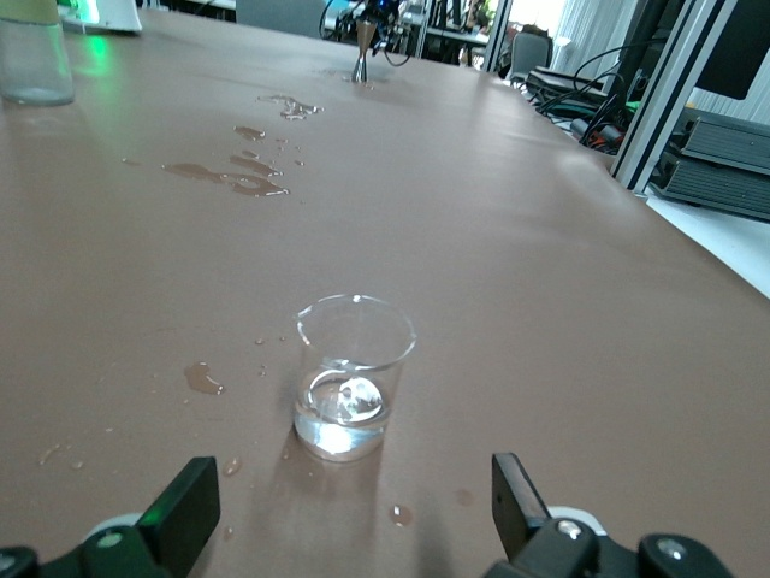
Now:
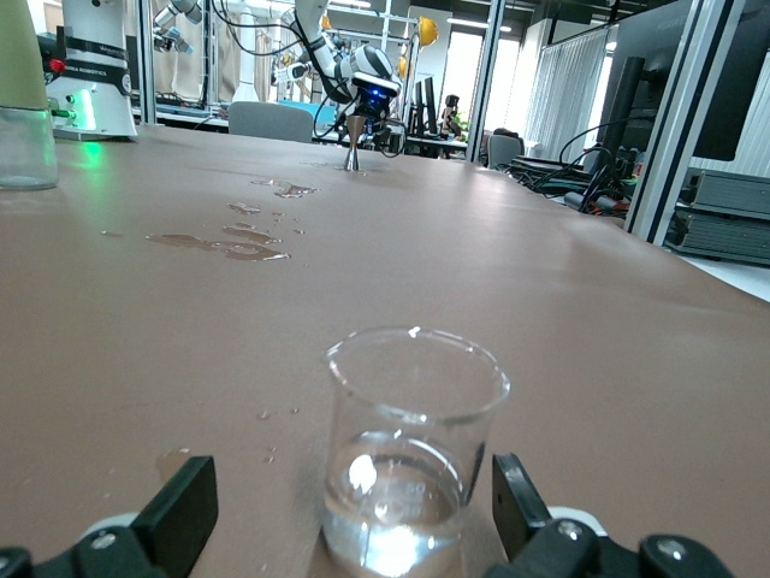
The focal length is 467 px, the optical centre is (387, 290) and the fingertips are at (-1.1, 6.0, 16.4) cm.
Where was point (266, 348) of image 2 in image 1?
[264, 285]
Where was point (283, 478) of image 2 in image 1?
[271, 387]
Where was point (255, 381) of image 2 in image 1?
[254, 313]
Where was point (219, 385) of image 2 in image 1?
[226, 316]
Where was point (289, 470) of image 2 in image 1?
[276, 381]
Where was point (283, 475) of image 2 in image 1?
[271, 385]
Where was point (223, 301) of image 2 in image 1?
[230, 238]
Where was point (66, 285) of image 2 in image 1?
[100, 218]
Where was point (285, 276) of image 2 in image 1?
[284, 214]
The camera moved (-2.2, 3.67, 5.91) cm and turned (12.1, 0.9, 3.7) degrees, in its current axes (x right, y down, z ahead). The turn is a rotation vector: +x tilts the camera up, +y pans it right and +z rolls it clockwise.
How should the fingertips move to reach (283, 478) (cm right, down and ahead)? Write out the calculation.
In image 1: (271, 387)
Lens distortion: small
Without the rotation = (271, 387) rotated by (-12.1, -0.9, -3.7) degrees = (265, 505)
Parallax in y = 505 − 478 = 27 px
Pixels from centre = 505 − 290 = 215 px
Depth = (focal length × move down − pixels from centre × move ahead) / parallax = (467 × 3.67 − 215 × 5.91) / 27 = (1713.89 − 1270.65) / 27 = 443.24 / 27 = 16.4 cm
Right of the camera = (x − centre x) × depth / focal length = (283 − 387) × 16.4 / 467 = -3.7 cm
Down from the camera = (y − centre y) × depth / focal length = (478 − 290) × 16.4 / 467 = 6.6 cm
Offset = (right, down, depth) − fingertips = (-3.7, 6.6, 16.4) − (-1.1, 6.0, 16.4) = (-2.6, 0.6, 0.0) cm
Between the fingers? maybe
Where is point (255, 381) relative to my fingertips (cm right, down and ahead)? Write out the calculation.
In image 1: (254, 313)
Lens distortion: small
Without the rotation = (254, 313) rotated by (-12.1, -0.9, -3.7) degrees = (246, 424)
Parallax in y = 424 − 381 = 43 px
Pixels from centre = 424 − 290 = 134 px
Depth = (focal length × move down − pixels from centre × move ahead) / parallax = (467 × 3.67 − 134 × 5.91) / 43 = (1713.89 − 791.94) / 43 = 921.95 / 43 = 21.4 cm
Right of the camera = (x − centre x) × depth / focal length = (255 − 387) × 21.4 / 467 = -6.0 cm
Down from the camera = (y − centre y) × depth / focal length = (381 − 290) × 21.4 / 467 = 4.2 cm
Offset = (right, down, depth) − fingertips = (-6.0, 4.2, 21.4) − (-1.1, 6.0, 16.4) = (-4.9, -1.8, 5.0) cm
Between the fingers? no
